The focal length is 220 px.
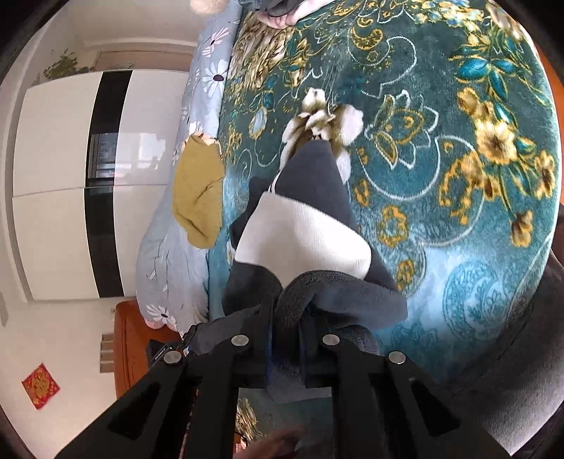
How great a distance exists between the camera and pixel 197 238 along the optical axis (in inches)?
28.08

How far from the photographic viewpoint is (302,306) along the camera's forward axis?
0.335 ft

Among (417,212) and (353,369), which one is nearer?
(353,369)

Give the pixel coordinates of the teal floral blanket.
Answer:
(458, 106)

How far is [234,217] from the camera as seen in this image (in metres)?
0.532

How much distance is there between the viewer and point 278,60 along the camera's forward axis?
0.325m

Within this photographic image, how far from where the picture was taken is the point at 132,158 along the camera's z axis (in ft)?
4.769

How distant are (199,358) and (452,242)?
195 mm

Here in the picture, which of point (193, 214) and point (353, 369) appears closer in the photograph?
point (353, 369)

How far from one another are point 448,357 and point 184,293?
37.87 inches

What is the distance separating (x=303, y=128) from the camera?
0.289 metres

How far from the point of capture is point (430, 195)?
15.6 cm

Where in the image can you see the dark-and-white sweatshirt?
[303, 226]

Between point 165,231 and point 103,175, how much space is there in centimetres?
102.5

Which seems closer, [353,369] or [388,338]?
[353,369]

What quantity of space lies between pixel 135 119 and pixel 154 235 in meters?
1.136

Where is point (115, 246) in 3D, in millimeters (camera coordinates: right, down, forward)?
(-1543, 59, 1580)

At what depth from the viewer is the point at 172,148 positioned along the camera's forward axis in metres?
1.632

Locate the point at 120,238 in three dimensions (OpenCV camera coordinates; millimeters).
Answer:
(-1486, -20, 1590)
